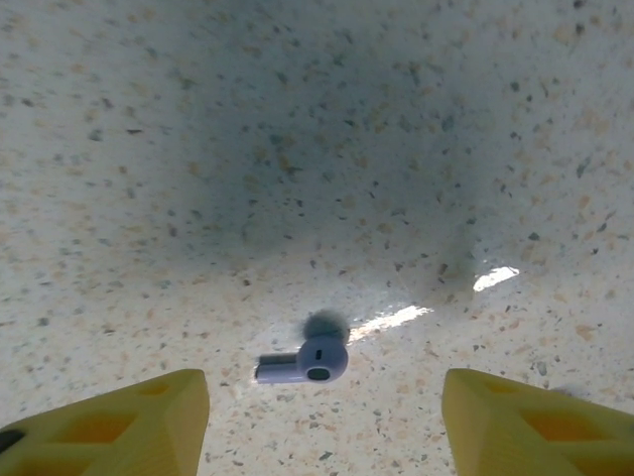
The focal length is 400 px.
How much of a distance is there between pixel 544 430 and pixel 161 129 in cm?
11.4

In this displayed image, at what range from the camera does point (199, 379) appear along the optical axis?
89 millimetres

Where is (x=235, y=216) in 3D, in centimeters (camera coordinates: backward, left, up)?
(-11.6, 2.4, 0.6)

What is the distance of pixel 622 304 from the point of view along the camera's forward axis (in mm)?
110

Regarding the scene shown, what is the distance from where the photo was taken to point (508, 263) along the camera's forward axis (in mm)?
111

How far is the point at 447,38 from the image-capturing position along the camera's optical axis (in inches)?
3.76

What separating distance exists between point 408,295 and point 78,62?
0.114 metres

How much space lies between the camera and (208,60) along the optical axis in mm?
103

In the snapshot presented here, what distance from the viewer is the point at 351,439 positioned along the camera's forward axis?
0.137 meters

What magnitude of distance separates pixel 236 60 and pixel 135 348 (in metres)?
0.100

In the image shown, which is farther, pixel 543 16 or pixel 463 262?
pixel 463 262

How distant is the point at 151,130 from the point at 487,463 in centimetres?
11.3

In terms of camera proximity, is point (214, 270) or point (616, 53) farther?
point (214, 270)

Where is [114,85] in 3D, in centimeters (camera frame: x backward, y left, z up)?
(-10.8, 5.6, 4.2)

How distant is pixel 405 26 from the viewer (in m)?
0.096

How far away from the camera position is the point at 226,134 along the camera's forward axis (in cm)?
10.9

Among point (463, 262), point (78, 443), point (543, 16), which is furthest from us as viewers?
point (463, 262)
